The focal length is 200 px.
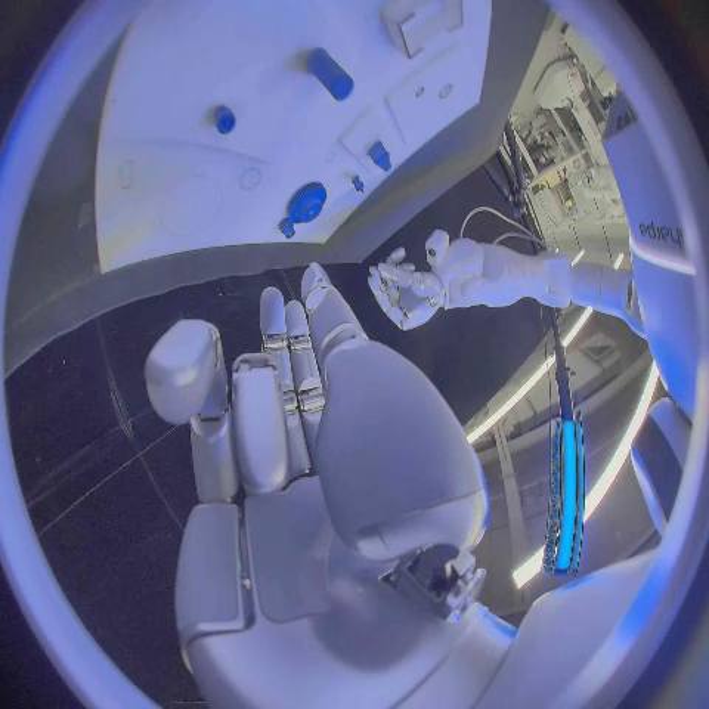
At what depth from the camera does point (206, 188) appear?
0.436 ft

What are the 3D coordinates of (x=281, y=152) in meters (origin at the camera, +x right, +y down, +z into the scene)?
(-0.067, -0.162, 0.156)

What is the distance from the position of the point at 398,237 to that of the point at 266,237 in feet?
1.977

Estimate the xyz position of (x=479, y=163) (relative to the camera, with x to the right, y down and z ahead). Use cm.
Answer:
(44.2, -51.0, 46.0)

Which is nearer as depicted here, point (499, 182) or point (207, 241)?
point (207, 241)

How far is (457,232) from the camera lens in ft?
2.068

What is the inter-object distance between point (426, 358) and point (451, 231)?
0.502 meters

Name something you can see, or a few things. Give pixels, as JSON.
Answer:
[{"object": "board", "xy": [192, 135]}, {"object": "cylinder", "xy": [330, 73]}]

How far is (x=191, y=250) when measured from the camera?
0.180m

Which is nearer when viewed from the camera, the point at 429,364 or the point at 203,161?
the point at 203,161

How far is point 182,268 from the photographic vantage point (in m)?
0.190

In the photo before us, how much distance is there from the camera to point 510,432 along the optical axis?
2.183m

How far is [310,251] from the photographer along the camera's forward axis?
424mm

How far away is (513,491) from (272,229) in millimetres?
2491

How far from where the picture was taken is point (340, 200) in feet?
0.996

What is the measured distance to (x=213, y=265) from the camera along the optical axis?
0.233 meters

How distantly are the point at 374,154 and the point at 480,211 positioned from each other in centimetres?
61.4

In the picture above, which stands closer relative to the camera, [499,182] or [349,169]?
[349,169]
